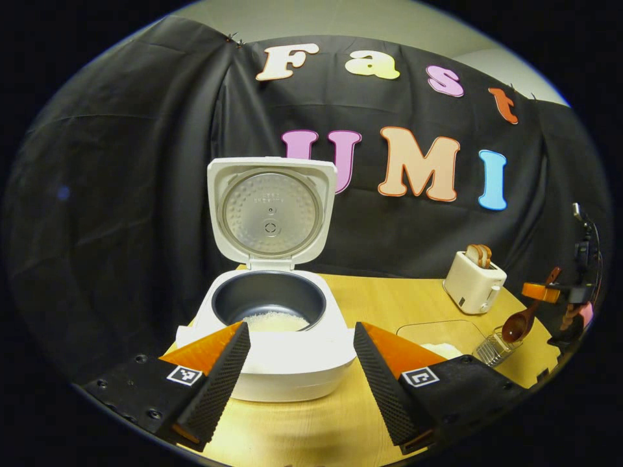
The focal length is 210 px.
Tell me the distance from the camera to the spot at column 353, row 373. I need it in m. Answer in a sentence. -> The spot at column 353, row 373 sits about 0.302 m away.
Say which is more distant from the camera: the spot at column 420, row 97 or the spot at column 245, row 333. Answer in a sentence. -> The spot at column 420, row 97 is more distant.
I want to know how far the spot at column 183, row 214 is from the camera. I need it in m. Answer in a sentence. -> Its depth is about 0.646 m.
